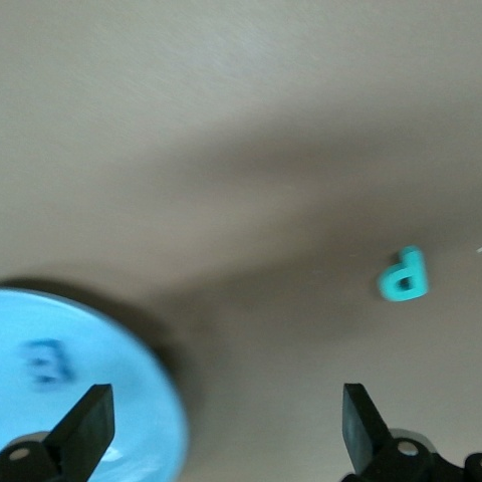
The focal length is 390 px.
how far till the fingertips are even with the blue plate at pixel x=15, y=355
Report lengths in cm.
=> 9.2
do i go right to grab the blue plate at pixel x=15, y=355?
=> No.
